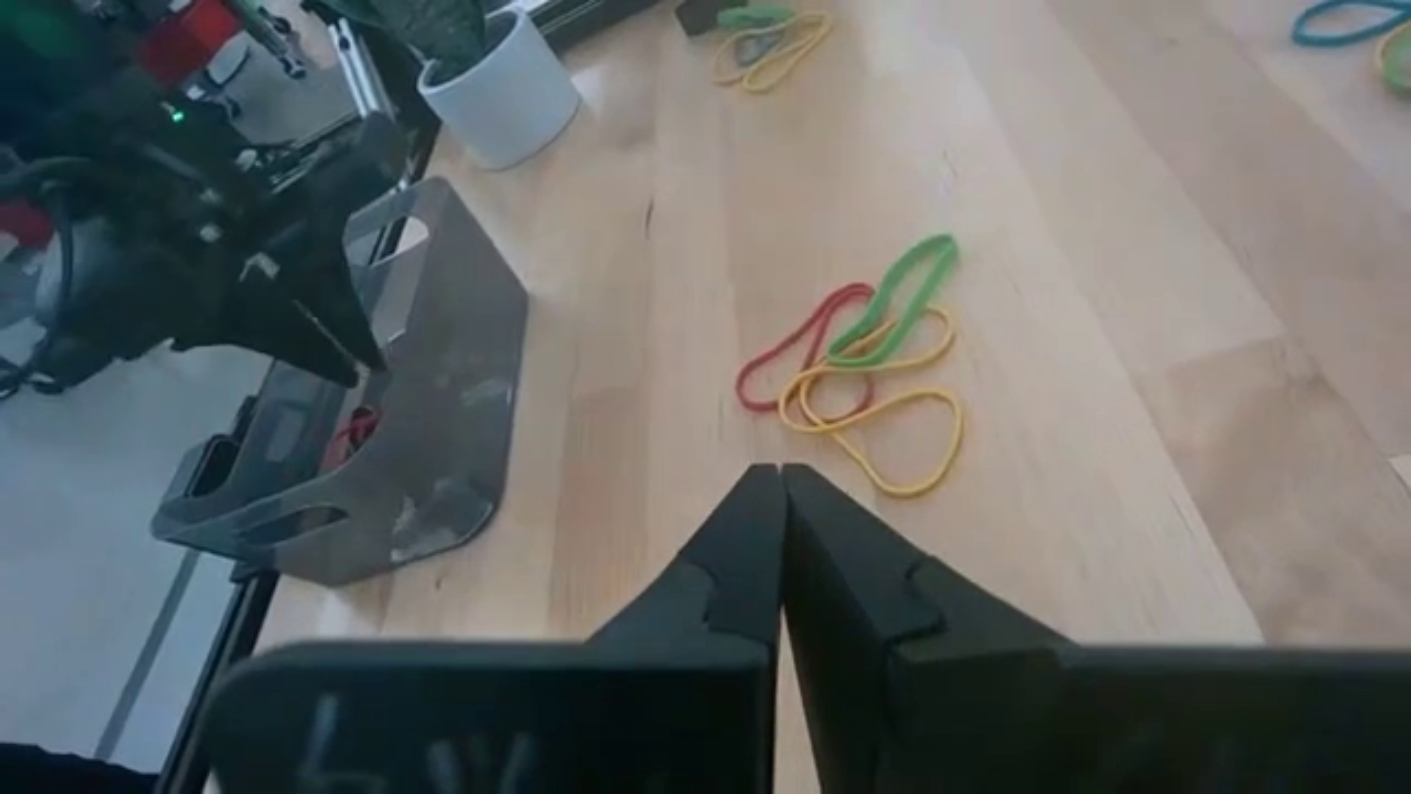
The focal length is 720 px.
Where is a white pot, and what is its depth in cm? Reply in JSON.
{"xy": [508, 106], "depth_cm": 51.0}
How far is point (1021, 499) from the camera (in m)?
0.231
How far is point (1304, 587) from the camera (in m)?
0.185
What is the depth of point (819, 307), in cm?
32.0
